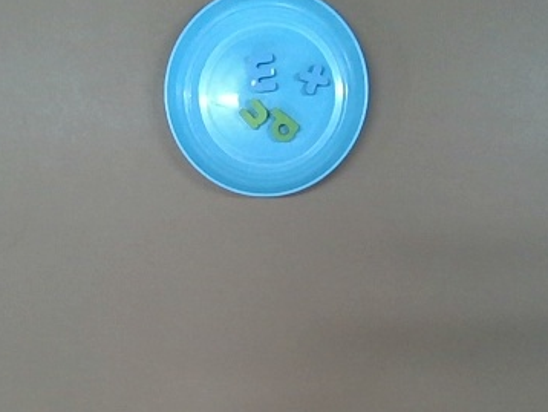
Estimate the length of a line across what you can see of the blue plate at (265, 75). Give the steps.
True size ≈ 19.8 cm
Edge pixels: (166, 90), (368, 90)
Apparent size = 368 − 166 = 202 px
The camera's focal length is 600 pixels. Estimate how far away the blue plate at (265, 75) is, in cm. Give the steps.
Distance = focal length × true size / apparent size = 600 × 19.8 / 202 = 58.8 cm
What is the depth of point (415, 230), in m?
0.62
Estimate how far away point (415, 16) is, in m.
0.58
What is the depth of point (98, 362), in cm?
67.3
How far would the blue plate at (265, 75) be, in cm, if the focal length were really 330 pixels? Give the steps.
Distance = focal length × true size / apparent size = 330 × 19.8 / 202 = 32.3 cm
